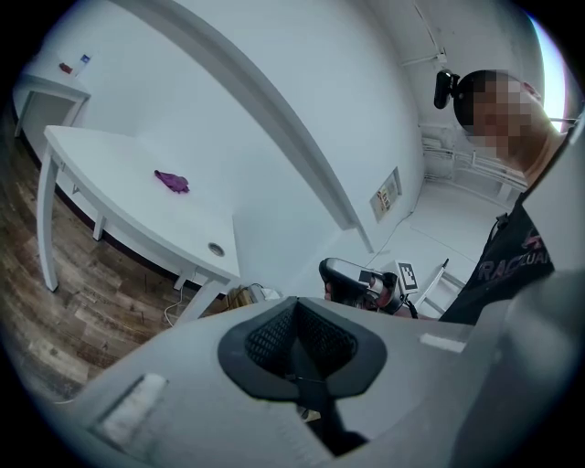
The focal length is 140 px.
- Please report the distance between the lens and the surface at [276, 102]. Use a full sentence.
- The surface at [276, 102] is at a depth of 640 mm.
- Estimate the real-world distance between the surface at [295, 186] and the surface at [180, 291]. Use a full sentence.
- The distance separating the surface at [295, 186] and the surface at [180, 291] is roughly 1200 mm.
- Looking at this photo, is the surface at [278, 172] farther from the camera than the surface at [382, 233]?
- No
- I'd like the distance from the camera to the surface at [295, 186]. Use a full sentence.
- The z-distance from the camera to the surface at [295, 186] is 977 mm.
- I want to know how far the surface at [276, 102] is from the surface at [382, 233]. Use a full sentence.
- The 3D distance between the surface at [276, 102] and the surface at [382, 233] comes to 1713 mm.
